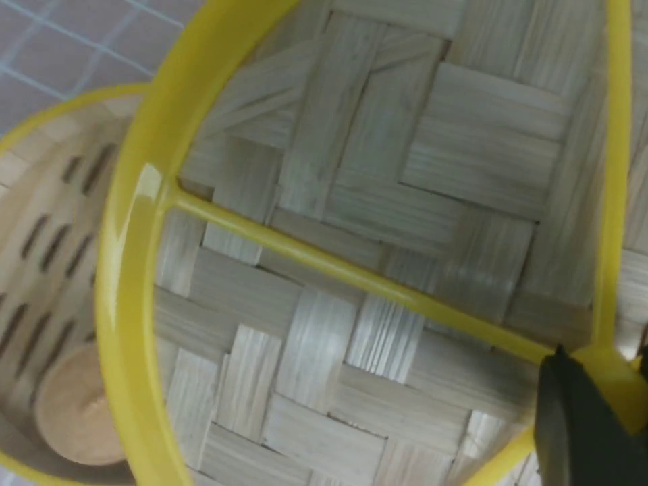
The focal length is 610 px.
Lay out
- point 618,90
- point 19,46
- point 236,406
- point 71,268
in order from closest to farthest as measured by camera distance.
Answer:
1. point 618,90
2. point 236,406
3. point 71,268
4. point 19,46

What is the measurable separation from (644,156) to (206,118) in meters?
0.09

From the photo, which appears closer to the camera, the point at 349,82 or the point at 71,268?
the point at 349,82

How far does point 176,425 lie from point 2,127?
321 mm

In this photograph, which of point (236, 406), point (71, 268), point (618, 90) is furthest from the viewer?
point (71, 268)

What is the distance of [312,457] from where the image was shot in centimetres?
14.2

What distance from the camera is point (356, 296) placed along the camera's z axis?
0.434ft

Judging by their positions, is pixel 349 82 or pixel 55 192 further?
pixel 55 192

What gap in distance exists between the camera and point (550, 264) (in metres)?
0.12

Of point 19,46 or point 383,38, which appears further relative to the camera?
point 19,46

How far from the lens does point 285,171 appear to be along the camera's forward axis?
134 millimetres

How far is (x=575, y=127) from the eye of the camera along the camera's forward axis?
0.397 feet

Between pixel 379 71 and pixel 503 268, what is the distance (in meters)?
0.05

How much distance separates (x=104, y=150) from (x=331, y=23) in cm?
27.6

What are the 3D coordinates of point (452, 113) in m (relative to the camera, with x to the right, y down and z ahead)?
(0.026, -0.027, 0.125)

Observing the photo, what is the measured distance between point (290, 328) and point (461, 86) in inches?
2.53

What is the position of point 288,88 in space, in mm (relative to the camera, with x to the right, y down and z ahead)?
(-8, -33, 134)

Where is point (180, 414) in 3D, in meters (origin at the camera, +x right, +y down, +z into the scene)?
(-0.035, 0.042, 0.153)

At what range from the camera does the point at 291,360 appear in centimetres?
14.1

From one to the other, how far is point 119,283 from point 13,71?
12.97 inches

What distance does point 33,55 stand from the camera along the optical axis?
1.357 feet

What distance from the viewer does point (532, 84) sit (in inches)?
4.83

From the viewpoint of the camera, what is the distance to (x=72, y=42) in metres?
0.41
